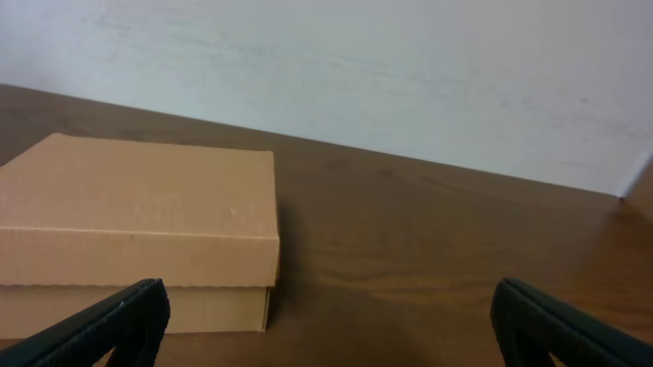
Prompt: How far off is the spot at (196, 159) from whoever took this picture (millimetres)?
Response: ~279 mm

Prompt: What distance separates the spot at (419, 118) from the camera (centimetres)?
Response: ~59.1 cm

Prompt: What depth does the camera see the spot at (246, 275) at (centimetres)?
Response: ~21.9 cm

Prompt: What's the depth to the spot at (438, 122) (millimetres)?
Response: ~592 mm

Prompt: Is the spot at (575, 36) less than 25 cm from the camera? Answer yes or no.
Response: No

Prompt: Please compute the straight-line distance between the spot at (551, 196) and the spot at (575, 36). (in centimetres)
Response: ~26.3 cm

